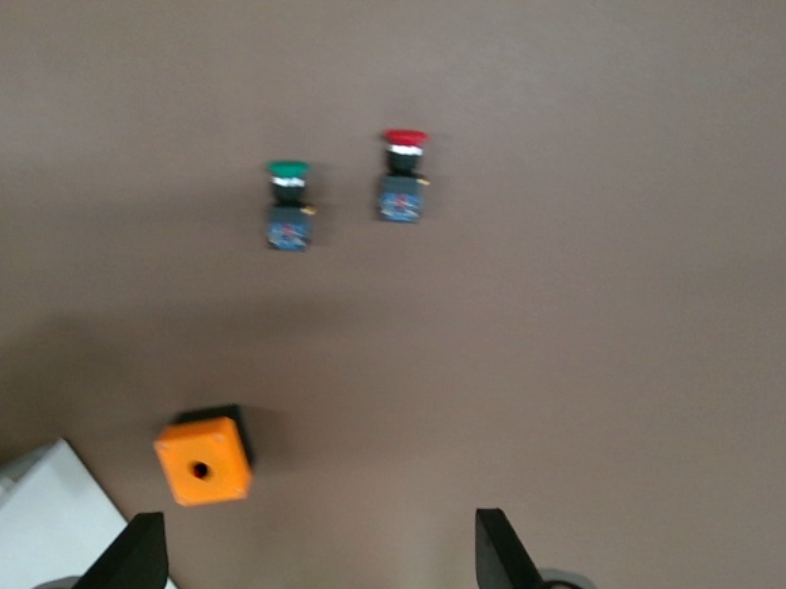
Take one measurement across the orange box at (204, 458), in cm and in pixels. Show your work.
Actual size ≈ 9.8 cm
Edges: (197, 411), (212, 501)
Size in the image = √((212 − 197)² + (501 − 411)²) = 91 px
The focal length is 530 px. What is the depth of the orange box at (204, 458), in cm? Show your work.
Depth = focal length × actual size / size in the image = 530 × 9.8 / 91 = 57.1 cm
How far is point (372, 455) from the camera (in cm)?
59.8
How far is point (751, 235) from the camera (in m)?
0.494
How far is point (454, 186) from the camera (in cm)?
49.0
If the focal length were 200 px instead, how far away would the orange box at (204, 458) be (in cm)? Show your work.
Depth = focal length × actual size / size in the image = 200 × 9.8 / 91 = 21.5 cm
